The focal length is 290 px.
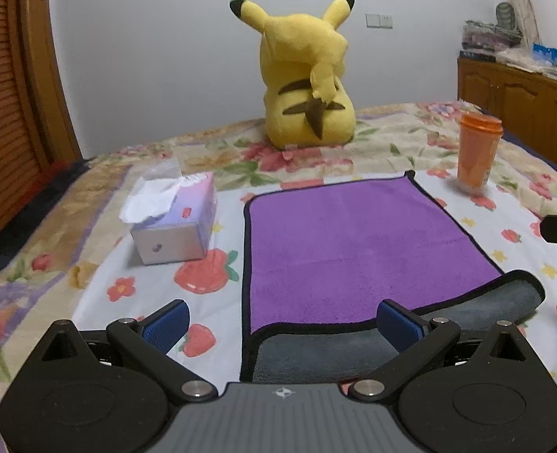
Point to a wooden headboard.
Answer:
(4, 92)

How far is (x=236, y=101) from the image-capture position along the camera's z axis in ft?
5.091

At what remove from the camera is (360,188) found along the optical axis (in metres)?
0.457

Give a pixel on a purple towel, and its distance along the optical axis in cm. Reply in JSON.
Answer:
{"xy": [345, 253], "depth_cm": 32.9}

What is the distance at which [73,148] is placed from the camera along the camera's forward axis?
1448 millimetres

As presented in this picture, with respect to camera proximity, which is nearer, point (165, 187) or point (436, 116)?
point (165, 187)

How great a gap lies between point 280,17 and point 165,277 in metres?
0.601

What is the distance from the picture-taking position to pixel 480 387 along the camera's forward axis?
49 millimetres

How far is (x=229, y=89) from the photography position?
1509 mm

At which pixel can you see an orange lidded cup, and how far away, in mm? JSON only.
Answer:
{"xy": [476, 151], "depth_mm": 378}

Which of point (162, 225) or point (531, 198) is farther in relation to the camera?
point (531, 198)

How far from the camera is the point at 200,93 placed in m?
1.499

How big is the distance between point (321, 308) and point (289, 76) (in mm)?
575

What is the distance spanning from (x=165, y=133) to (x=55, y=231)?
51.26 inches

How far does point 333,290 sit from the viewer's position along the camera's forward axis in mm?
284

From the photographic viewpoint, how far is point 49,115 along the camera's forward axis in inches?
47.11

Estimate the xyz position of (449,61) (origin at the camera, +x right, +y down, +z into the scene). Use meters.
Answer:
(1.117, -1.101, 1.457)

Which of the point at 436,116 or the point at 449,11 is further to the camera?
the point at 449,11

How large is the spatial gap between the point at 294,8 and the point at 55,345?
1.743 meters

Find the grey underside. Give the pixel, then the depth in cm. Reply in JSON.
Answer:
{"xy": [321, 355], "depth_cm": 20.7}

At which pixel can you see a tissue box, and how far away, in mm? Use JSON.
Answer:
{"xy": [172, 226], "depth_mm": 327}

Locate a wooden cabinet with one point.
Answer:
(525, 92)

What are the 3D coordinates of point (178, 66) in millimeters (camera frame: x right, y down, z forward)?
(-564, -901, 1393)
